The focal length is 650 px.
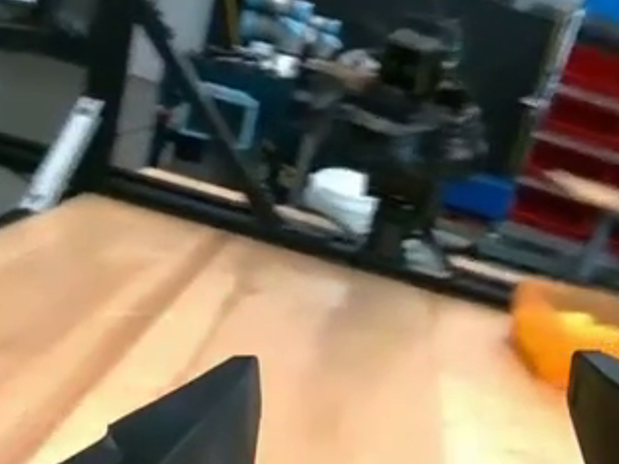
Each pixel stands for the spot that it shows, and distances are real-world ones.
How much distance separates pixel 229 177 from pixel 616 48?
167.94 inches

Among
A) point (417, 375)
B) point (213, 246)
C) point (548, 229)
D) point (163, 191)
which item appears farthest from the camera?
point (548, 229)

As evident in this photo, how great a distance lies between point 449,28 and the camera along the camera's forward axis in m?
0.65

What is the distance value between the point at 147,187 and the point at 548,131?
13.311ft

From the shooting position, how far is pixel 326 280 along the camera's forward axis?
0.70m

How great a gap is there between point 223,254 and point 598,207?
9.376ft

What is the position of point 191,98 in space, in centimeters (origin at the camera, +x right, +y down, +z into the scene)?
(-13.2, -15.1, 74.6)

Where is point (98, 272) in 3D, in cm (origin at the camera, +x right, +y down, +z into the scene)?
(-18.4, 3.7, 57.1)

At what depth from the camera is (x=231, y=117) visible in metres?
2.77

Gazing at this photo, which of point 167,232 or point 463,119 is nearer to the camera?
point 463,119

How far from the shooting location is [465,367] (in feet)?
1.88

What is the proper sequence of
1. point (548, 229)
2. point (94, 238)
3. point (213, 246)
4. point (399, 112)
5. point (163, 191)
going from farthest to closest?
1. point (548, 229)
2. point (163, 191)
3. point (213, 246)
4. point (94, 238)
5. point (399, 112)

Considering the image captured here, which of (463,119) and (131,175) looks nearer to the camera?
(463,119)

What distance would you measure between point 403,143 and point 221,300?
213 mm

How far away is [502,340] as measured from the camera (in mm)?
667

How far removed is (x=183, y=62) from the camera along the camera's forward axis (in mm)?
743

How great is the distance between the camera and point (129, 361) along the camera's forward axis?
44.7cm

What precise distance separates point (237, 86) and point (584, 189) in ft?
6.27

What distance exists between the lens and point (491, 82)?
178.14 inches

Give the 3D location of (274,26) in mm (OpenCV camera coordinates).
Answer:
(-140, -866, 2778)

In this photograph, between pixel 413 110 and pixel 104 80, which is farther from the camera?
pixel 104 80

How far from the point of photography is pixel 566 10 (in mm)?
4516

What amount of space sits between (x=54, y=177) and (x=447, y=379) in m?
0.46
